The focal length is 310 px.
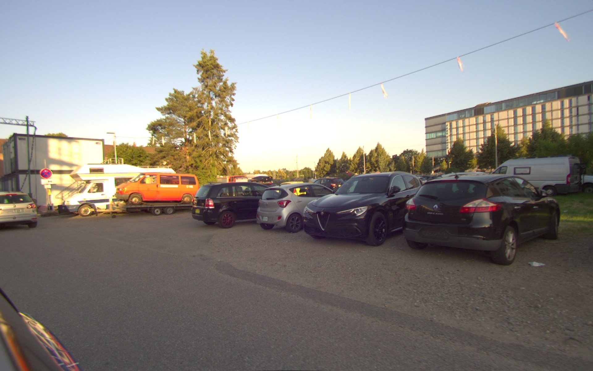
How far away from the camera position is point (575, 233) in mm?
7001

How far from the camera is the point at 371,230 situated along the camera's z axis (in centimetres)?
650

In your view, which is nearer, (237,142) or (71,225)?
(71,225)

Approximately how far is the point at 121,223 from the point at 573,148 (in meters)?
32.6

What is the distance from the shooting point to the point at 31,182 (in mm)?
23791

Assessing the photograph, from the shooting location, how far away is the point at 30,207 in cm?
1257

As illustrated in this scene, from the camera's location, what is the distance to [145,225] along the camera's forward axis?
13.5 m

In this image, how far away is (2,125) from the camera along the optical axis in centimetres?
2171

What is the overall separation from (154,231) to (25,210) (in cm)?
590

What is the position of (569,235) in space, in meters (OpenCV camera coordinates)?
(6.12, 1.09, 6.81)

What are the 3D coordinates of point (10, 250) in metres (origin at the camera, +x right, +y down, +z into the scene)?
(-7.41, 1.69, 8.11)

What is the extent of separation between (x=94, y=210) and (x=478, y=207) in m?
19.8

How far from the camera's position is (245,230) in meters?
10.7

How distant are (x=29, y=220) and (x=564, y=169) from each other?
2747 cm

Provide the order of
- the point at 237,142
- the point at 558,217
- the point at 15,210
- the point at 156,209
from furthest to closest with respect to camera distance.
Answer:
the point at 237,142 → the point at 156,209 → the point at 15,210 → the point at 558,217

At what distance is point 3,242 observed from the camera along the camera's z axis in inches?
377

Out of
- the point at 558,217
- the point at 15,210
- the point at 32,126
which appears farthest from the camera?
the point at 32,126

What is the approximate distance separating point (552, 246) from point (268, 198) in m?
7.39

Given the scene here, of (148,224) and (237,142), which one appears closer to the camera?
(148,224)

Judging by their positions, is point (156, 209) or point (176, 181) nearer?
point (156, 209)

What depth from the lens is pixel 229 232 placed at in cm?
1017

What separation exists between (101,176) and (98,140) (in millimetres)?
11155

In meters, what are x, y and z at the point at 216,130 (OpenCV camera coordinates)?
(-10.09, -7.05, 41.15)
